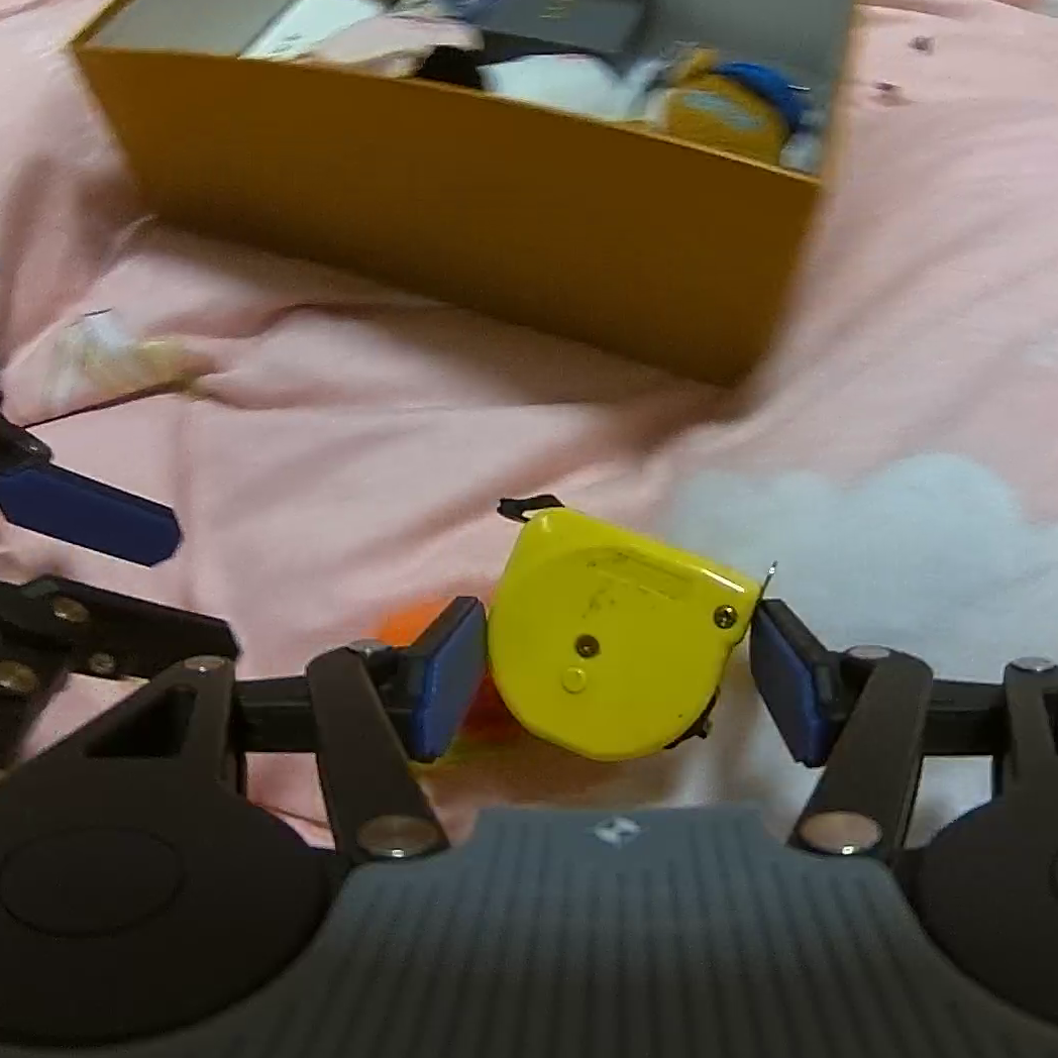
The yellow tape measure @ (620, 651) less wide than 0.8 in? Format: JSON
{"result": false}

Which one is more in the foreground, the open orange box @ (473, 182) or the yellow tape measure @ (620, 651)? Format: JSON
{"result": "yellow tape measure"}

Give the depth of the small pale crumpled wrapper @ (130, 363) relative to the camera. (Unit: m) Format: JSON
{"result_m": 0.256}

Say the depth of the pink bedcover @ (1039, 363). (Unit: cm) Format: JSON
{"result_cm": 18.1}

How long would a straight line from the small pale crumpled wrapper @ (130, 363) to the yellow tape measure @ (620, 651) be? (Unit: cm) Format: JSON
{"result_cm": 23.7}

